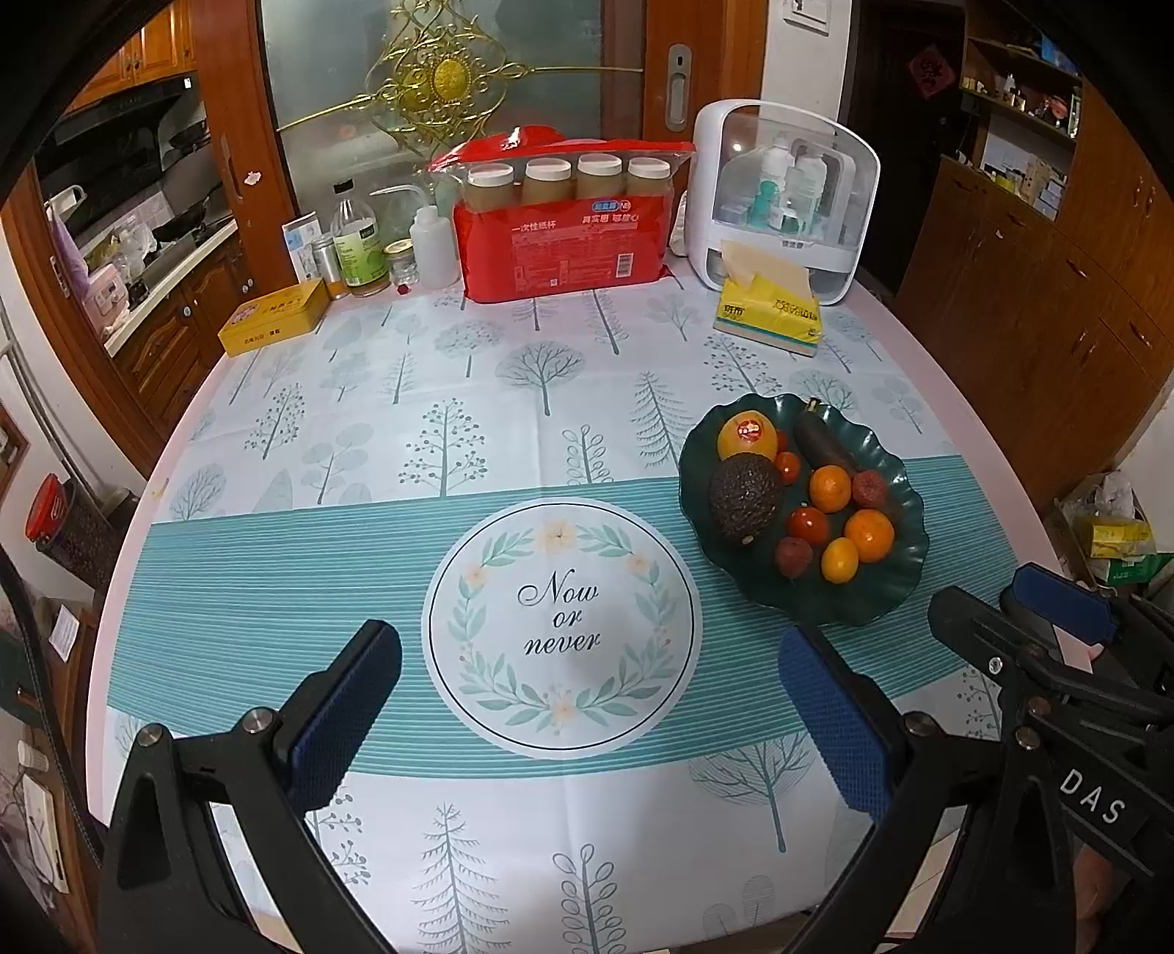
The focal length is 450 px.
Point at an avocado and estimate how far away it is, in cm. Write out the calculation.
Position in the image: (743, 485)
Opposite edges: (728, 542), (755, 453)
Size in pixels = sqrt((755 - 728)**2 + (542 - 453)**2) = 93 px
Physical size ~ 6.9 cm
Distance from the camera = focal length * physical size / size in pixels = 450 * 6.9 / 93 = 33.4 cm
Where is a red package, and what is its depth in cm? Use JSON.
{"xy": [572, 243], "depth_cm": 51.4}
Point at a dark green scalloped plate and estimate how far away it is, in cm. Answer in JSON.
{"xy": [882, 584], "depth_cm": 30.4}
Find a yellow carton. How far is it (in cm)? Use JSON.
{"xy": [279, 316], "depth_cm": 52.8}
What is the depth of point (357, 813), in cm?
22.3
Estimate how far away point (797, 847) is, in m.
0.208
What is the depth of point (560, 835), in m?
0.225
